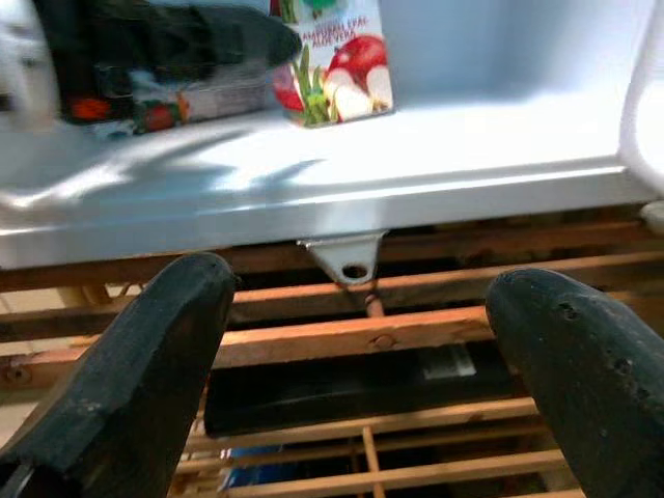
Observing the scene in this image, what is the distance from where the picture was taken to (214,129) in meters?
0.314

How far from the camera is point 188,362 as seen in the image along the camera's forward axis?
2.93 inches

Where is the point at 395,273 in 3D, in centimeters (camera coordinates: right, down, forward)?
(3.6, 1.6, 23.7)

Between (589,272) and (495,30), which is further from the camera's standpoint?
(495,30)

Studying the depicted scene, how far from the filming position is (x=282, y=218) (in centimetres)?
22.2

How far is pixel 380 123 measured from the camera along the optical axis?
296 millimetres

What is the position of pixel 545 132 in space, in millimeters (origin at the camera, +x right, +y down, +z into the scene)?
(132, -70, 259)

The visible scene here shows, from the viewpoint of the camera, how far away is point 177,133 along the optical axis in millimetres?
311

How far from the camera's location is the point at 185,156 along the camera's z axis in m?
0.265

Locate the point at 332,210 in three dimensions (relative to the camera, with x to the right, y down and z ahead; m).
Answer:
(0.000, -0.018, 0.223)

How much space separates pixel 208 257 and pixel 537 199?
0.655 feet

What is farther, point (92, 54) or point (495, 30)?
point (495, 30)

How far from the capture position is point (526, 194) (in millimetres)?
228

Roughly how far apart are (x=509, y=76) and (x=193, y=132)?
0.270 meters

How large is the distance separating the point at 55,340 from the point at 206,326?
0.502 ft

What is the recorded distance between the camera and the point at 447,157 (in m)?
0.235

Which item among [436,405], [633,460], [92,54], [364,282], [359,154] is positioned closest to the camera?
[633,460]

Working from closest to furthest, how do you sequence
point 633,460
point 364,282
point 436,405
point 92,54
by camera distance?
1. point 633,460
2. point 92,54
3. point 364,282
4. point 436,405

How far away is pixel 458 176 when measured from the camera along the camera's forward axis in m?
0.223

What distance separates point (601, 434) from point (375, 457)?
29.8cm

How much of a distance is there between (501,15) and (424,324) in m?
0.321

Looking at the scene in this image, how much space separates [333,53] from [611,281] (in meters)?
0.219

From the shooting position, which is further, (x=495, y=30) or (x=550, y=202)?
(x=495, y=30)
